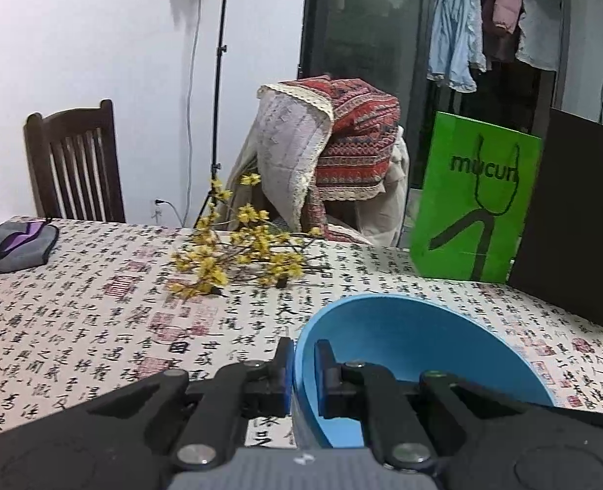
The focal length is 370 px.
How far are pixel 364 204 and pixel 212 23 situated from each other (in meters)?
1.17

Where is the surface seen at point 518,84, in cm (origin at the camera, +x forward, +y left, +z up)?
(282.2, -206.4, 155.2)

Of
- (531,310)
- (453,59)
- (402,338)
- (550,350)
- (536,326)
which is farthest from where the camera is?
(453,59)

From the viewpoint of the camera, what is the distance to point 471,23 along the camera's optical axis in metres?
2.11

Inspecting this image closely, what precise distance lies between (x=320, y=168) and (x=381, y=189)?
0.22m

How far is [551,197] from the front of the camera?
0.52 meters

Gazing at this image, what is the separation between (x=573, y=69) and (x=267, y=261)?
8.246 ft

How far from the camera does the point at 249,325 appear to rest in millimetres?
461

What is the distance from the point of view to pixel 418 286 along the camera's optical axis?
59.1cm

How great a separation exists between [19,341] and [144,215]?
1.29 m

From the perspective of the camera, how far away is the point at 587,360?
41.4 centimetres

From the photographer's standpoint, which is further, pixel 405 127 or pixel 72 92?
pixel 405 127

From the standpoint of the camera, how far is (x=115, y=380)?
34.1cm

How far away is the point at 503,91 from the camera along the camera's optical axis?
2.82 m

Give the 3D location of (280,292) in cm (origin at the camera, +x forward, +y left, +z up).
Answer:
(53.8, 3.1, -7.0)

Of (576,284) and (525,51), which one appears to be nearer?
(576,284)

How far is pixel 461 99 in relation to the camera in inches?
105.11

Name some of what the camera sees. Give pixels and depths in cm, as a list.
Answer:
- green bag (476, 195): 54.3 cm
- grey pouch (21, 241): 55.3 cm
- black bag (598, 220): 47.3 cm
